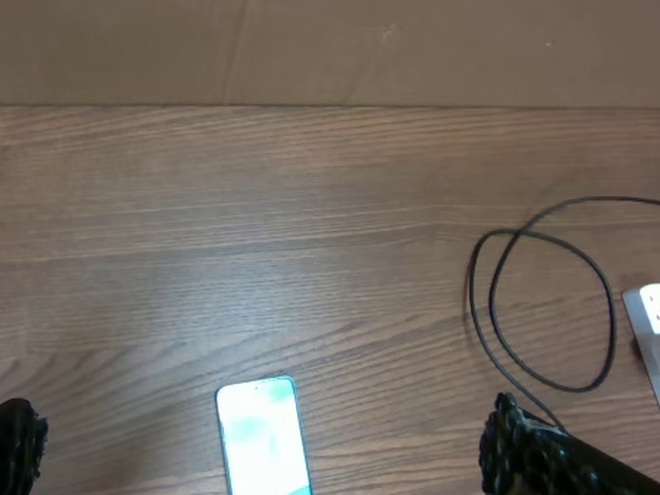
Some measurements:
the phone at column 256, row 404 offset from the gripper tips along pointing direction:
26.7 cm
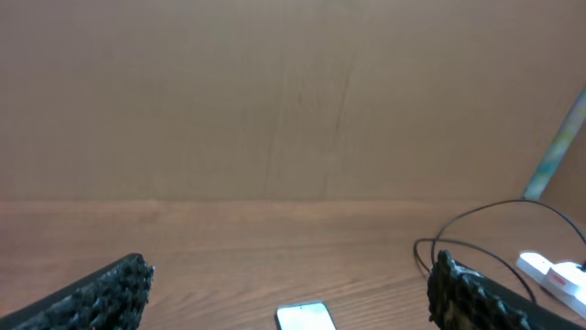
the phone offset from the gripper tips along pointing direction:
20.4 cm
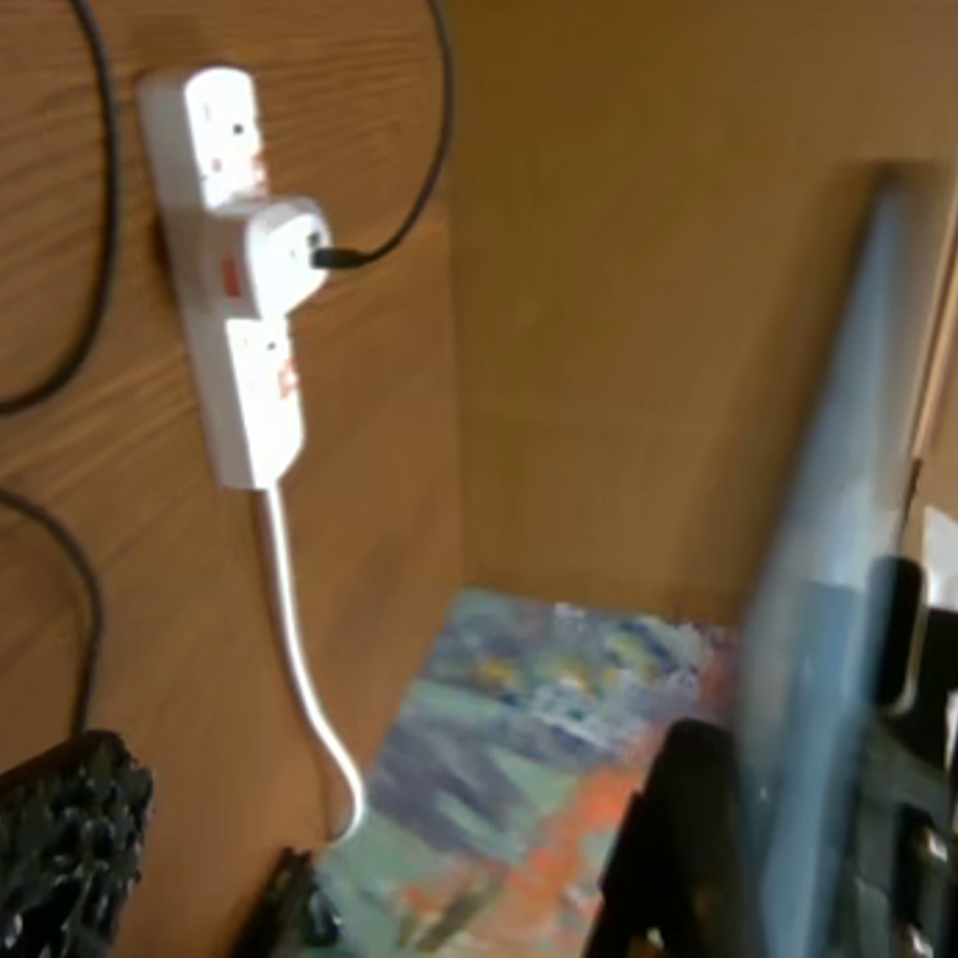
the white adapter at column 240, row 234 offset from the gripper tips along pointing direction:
32.3 cm
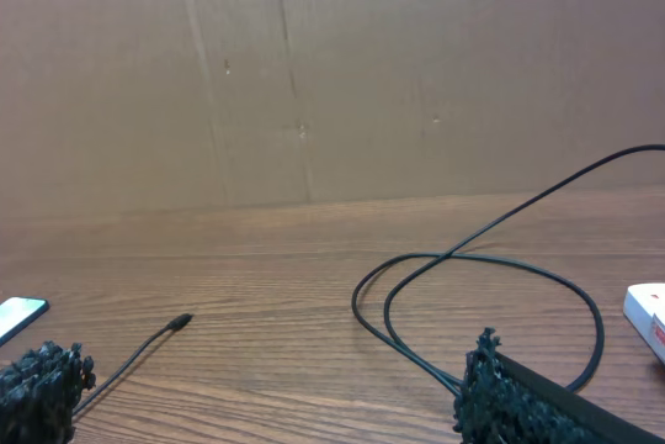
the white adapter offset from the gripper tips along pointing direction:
18.7 cm
